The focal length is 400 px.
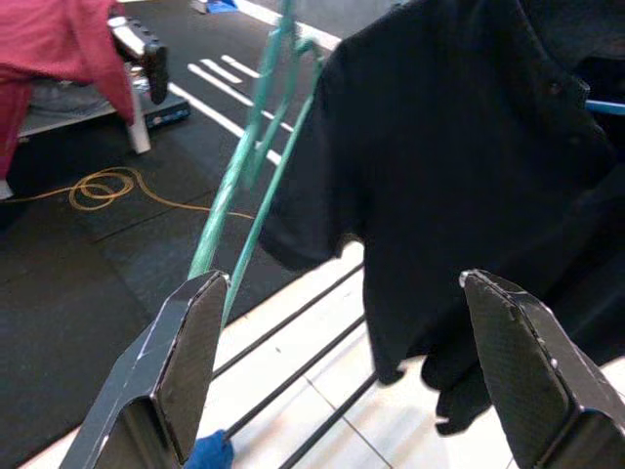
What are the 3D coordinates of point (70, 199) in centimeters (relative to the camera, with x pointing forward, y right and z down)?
(123.0, -76.8, -10.3)

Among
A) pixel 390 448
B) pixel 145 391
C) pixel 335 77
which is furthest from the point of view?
pixel 390 448

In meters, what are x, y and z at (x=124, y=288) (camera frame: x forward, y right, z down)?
(1.004, -0.489, 0.142)

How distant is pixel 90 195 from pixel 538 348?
4.600 feet

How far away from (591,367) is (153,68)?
1.181 meters

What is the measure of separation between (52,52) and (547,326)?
122.6cm

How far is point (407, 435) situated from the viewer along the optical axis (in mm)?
835

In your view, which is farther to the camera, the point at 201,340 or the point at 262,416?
the point at 262,416

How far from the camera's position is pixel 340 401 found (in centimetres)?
87.1

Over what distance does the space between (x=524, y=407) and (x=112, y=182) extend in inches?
56.46

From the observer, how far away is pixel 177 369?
0.075 meters

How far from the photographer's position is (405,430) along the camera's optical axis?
842mm

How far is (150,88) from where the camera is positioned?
1.085m

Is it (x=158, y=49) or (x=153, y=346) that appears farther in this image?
(x=158, y=49)

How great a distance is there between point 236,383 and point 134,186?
77.2cm

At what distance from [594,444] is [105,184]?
1446 mm

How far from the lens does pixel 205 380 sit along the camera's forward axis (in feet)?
0.297

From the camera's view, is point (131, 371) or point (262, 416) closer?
point (131, 371)

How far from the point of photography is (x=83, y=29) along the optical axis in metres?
1.007

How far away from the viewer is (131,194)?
126.4 centimetres

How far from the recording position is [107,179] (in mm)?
1311

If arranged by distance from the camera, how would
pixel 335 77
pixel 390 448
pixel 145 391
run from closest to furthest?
1. pixel 145 391
2. pixel 335 77
3. pixel 390 448

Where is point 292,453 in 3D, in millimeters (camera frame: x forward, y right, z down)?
(786, -49, 440)
